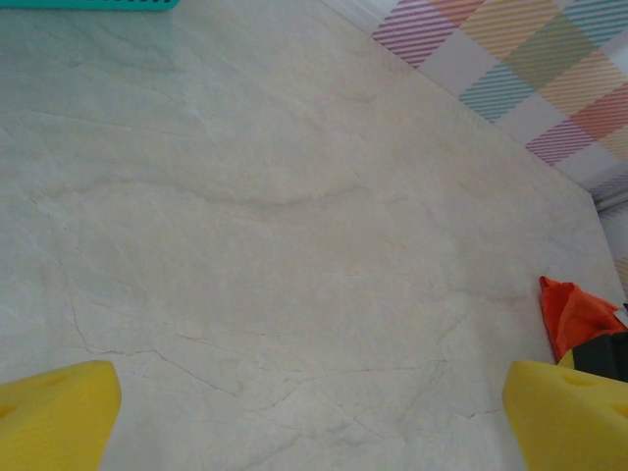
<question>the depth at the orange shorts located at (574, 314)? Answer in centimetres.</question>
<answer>47.1</answer>
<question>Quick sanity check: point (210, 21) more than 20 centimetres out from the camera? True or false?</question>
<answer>True</answer>
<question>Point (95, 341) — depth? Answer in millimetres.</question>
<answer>216</answer>
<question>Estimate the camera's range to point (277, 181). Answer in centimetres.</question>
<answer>33.7</answer>
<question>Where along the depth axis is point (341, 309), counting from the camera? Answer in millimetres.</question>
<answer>319</answer>
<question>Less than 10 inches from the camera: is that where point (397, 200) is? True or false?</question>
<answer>False</answer>
